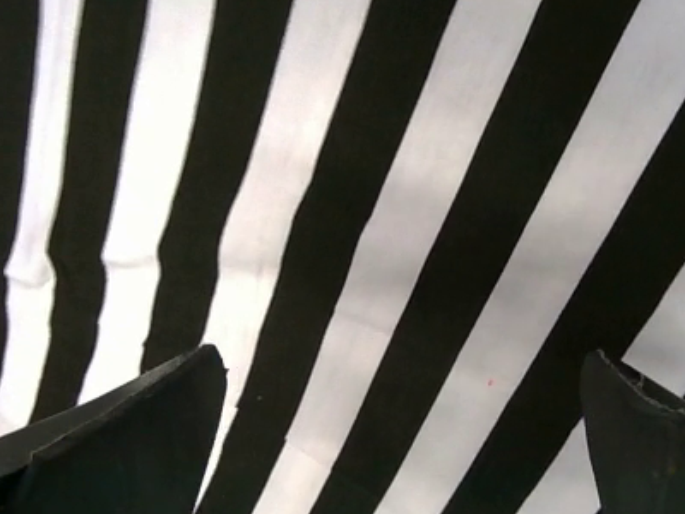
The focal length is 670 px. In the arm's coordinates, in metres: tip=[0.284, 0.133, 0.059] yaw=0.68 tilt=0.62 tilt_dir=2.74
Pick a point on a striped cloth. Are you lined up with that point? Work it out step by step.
Striped cloth: at (406, 137)
Spot straight below the gripper: (455, 302)
Gap right in the picture ≈ -0.014 m
Gap up in the picture ≈ 0.045 m
Picture right, in the arm's axes = (cos(yaw), sin(yaw)) = (cos(0.68), sin(0.68)) = (0.778, 0.629)
Picture up, in the arm's axes = (-sin(yaw), cos(yaw)) = (-0.629, 0.778)
Move = gap right * picture right + gap up * picture up = -0.014 * (0.778, 0.629) + 0.045 * (-0.629, 0.778) = (-0.039, 0.026) m
New position = tip + move = (0.284, 0.133) + (-0.039, 0.026) = (0.245, 0.159) m
Length of the move = sqrt((-0.039)^2 + 0.026^2) = 0.047 m
Lined up (within 0.02 m)? 0.047 >= 0.02, so no
